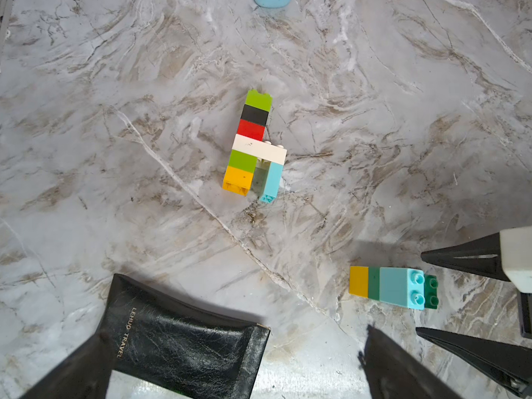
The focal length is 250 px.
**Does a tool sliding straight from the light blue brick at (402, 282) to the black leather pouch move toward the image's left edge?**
Yes

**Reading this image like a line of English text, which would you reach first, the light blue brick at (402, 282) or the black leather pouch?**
The black leather pouch

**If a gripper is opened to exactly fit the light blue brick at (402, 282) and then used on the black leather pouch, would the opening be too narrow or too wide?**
Too narrow

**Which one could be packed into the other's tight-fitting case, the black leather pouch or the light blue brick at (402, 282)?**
The light blue brick

